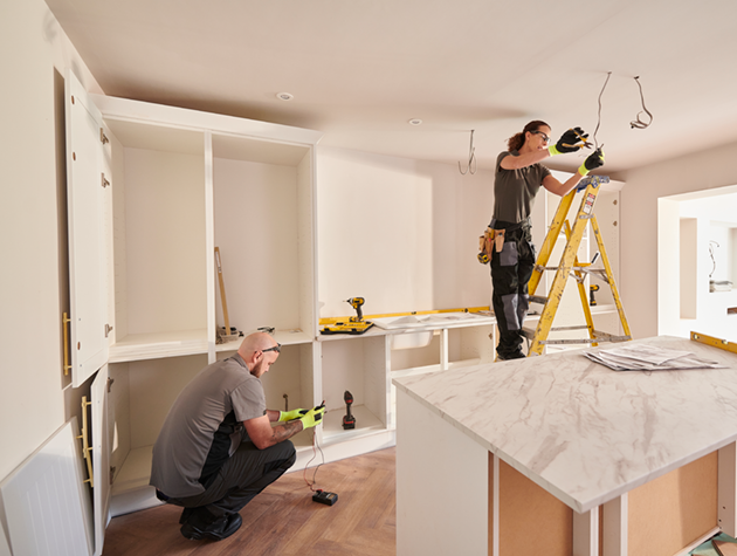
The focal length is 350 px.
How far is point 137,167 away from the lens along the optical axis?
7.59 feet

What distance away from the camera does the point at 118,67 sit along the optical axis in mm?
1751

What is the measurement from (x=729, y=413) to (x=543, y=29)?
1.51m

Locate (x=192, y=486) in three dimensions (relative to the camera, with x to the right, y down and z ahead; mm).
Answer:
(-850, 1006, 1704)

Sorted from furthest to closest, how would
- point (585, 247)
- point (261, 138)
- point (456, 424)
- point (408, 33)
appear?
point (585, 247) → point (261, 138) → point (408, 33) → point (456, 424)

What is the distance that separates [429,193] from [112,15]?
8.38ft

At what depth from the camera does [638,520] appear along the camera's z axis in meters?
1.11

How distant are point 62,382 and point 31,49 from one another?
1.24m

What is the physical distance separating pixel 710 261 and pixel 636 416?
5.56 metres

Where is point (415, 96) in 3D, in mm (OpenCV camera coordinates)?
(279, -1069, 2080)

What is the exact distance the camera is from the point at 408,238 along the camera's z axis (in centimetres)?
329

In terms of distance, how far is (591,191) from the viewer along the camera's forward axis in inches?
87.0

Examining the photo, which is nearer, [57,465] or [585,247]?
[57,465]

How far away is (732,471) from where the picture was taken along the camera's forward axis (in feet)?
4.22

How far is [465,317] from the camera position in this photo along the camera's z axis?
3.03 meters

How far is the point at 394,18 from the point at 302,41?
1.41ft

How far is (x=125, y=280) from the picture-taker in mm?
2291

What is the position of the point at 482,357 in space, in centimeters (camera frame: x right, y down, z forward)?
(103, 72, 320)

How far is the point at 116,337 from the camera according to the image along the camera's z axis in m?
2.13

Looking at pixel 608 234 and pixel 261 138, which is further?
pixel 608 234

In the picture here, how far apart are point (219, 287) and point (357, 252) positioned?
3.78 ft

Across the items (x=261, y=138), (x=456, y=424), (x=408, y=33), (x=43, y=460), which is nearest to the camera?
(x=456, y=424)

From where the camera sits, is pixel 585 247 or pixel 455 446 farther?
pixel 585 247
